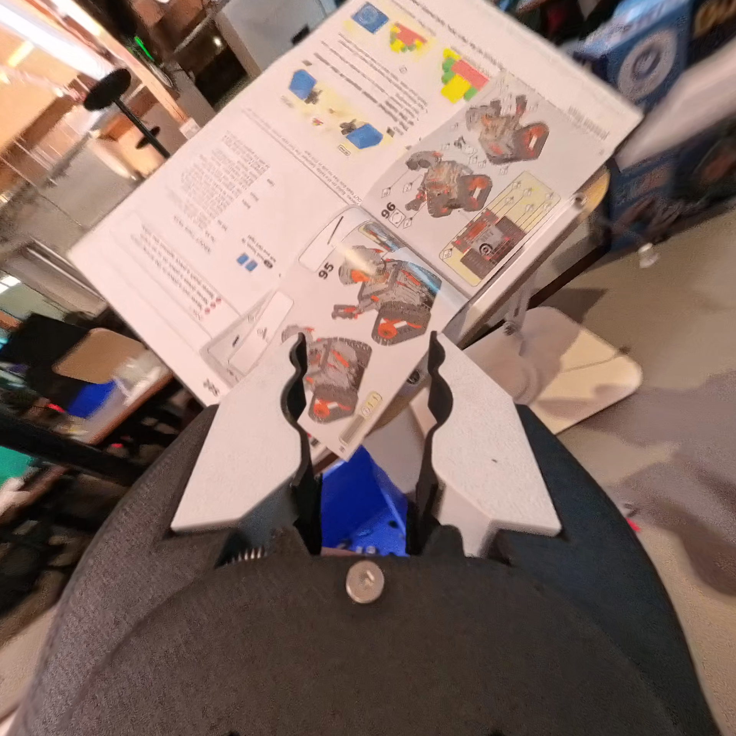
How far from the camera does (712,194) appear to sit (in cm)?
36.1

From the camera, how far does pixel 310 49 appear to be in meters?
0.289

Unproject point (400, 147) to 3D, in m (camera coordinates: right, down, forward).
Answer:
(0.029, -0.194, 0.272)

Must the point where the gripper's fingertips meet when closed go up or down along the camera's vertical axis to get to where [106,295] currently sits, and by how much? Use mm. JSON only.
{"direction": "up", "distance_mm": 46}

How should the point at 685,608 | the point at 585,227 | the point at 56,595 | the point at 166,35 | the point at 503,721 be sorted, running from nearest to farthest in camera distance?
the point at 503,721 → the point at 685,608 → the point at 585,227 → the point at 56,595 → the point at 166,35

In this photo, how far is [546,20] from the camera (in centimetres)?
220.4

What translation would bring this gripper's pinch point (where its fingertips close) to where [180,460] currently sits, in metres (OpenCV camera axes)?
(-0.045, 0.038, -0.078)

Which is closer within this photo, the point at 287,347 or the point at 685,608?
the point at 287,347

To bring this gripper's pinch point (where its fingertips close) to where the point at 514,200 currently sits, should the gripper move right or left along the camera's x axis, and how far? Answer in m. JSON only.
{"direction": "right", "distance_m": 0.120}

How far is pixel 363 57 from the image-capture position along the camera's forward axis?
0.287 metres

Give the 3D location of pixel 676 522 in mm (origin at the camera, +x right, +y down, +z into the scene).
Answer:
(233, 117, 234)

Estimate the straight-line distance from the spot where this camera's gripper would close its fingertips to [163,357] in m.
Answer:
0.196

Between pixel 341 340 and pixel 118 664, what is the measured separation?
0.188 meters

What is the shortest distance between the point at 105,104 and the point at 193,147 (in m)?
3.045

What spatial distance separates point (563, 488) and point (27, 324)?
1.925 metres

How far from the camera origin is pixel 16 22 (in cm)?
238.6

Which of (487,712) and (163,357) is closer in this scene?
(487,712)

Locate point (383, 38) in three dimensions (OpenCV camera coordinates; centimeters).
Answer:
(1.4, -30.8, 28.8)

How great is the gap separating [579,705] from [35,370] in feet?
9.396

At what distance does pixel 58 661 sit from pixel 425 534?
31.0 centimetres

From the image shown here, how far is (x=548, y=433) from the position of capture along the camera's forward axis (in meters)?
0.081

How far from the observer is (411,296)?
8.47 inches

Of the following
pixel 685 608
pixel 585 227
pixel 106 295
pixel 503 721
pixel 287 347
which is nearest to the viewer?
pixel 503 721

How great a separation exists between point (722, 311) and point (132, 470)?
1020 mm

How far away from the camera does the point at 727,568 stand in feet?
0.684

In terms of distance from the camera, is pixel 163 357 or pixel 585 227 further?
pixel 585 227

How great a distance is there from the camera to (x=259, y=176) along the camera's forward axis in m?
0.271
